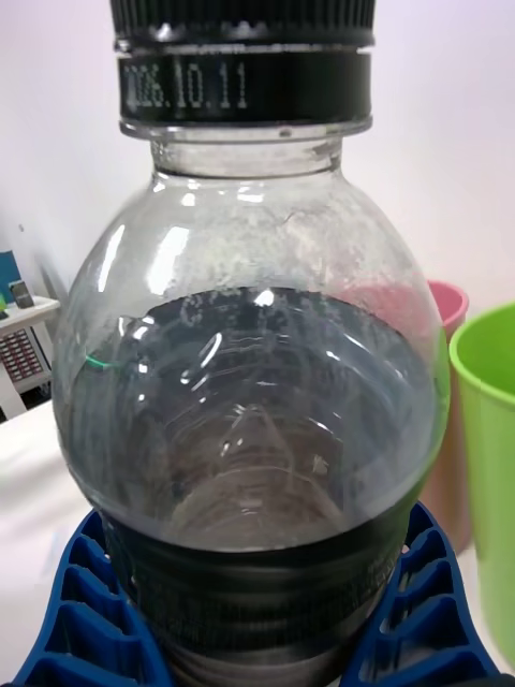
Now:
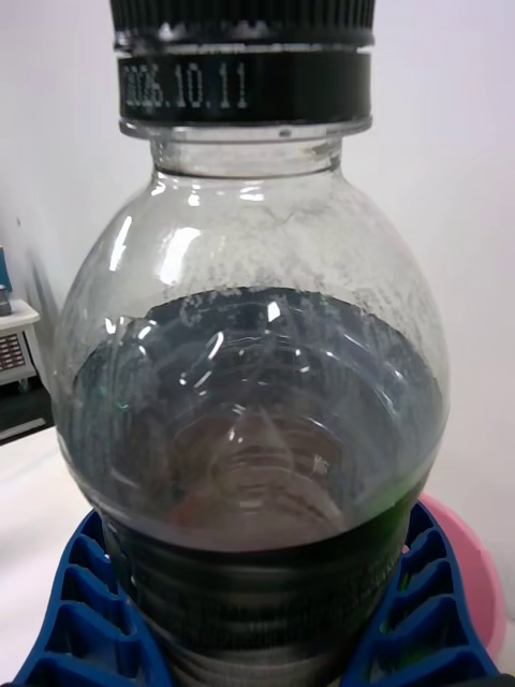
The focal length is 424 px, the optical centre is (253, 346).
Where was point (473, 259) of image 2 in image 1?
[427, 119]
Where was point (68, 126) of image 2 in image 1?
[64, 113]
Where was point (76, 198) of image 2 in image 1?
[80, 180]
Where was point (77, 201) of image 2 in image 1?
[81, 183]
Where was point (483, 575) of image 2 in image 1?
[453, 294]
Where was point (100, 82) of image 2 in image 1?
[92, 62]
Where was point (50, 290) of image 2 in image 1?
[62, 282]
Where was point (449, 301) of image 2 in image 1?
[414, 159]
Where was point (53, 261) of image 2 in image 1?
[61, 252]
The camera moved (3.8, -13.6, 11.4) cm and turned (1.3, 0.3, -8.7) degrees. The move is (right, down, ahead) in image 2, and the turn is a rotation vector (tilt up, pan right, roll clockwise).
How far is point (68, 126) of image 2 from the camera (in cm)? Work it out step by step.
Match in image 1: (64, 113)
Lens distortion: small
Without the rotation = (64, 113) rotated by (-1.3, -0.3, 8.7) degrees = (100, 99)
Disparity in x = 100 - 68 = 32 px
Pixels from centre = 100 - 253 = -153 px
Depth = (focal length * move right - pixels from centre * move ahead) / disparity = (424 * 3.8 - (-153) * 11.4) / 32 = (1611.2 - (-1744.2)) / 32 = 3355.4 / 32 = 104.9 cm
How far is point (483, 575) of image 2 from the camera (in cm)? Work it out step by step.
Match in image 1: (453, 294)
Lens distortion: small
Without the rotation = (453, 294) rotated by (-1.3, -0.3, 8.7) degrees = (455, 334)
Disparity in y = 334 - 575 = -241 px
Pixels from centre = 334 - 346 = -12 px
Depth = (focal length * move down - pixels from centre * move ahead) / disparity = (424 * (-13.6) - (-12) * 11.4) / (-241) = (-5766.4 - (-136.8)) / (-241) = -5629.6 / (-241) = 23.4 cm
